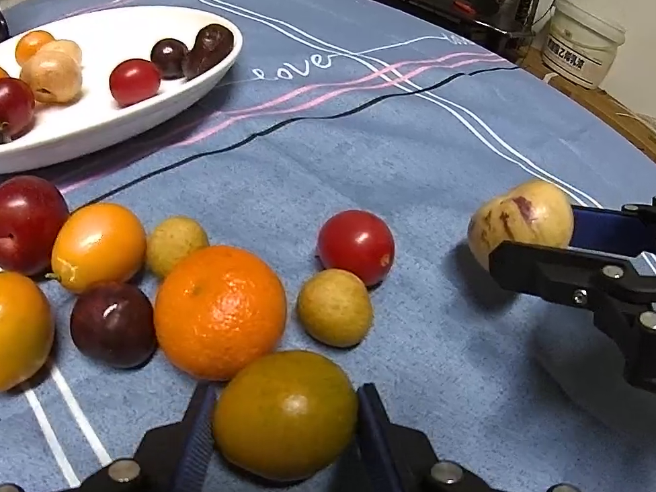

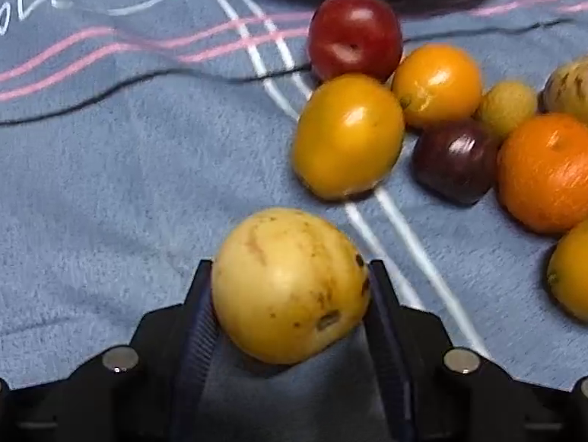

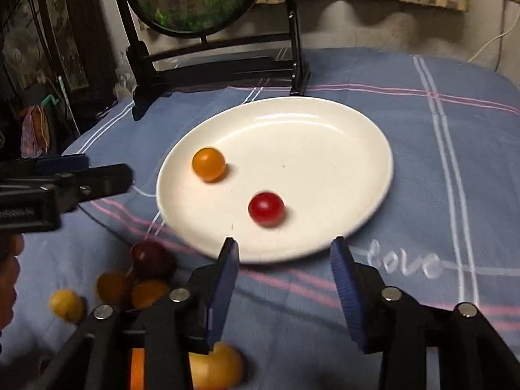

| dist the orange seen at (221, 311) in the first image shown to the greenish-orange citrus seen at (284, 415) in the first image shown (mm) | 38 |
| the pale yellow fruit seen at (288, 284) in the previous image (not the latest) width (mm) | 36 |
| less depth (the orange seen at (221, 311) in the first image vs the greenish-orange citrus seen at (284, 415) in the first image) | greenish-orange citrus |
